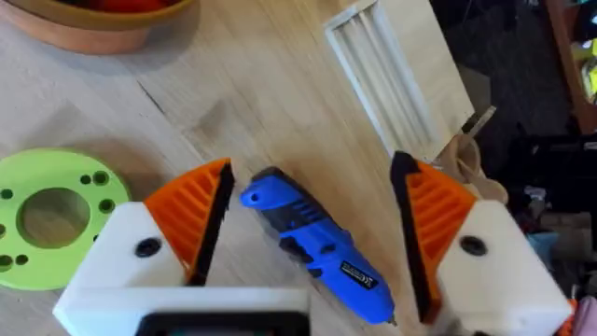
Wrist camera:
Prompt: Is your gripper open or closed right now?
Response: It is open.

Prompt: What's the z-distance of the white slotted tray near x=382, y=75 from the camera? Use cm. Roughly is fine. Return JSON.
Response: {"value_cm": 38}

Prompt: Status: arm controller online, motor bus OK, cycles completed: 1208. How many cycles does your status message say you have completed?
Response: The status message says 1208 cycles have been completed.

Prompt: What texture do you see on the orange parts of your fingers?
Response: The orange parts have a row of parallel ridges.

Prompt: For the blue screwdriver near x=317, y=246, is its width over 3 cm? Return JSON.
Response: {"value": true}

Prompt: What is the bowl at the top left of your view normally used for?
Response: It is normally used for holding food or other small items.

